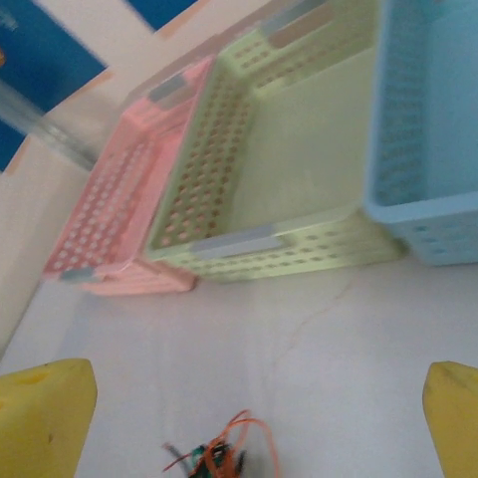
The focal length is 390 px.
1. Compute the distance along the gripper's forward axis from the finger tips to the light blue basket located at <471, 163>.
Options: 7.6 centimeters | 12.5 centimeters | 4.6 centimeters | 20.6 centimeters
20.6 centimeters
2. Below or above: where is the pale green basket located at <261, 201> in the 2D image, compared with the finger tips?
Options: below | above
above
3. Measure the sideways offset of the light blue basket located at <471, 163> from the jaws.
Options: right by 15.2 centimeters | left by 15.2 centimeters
right by 15.2 centimeters
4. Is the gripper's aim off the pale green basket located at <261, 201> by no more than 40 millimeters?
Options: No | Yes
No
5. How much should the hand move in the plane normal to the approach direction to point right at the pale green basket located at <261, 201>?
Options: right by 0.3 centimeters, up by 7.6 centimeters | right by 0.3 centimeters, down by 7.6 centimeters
right by 0.3 centimeters, down by 7.6 centimeters
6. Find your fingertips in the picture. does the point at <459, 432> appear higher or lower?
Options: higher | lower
lower
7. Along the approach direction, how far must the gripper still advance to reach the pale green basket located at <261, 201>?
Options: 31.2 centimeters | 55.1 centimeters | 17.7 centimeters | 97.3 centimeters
31.2 centimeters
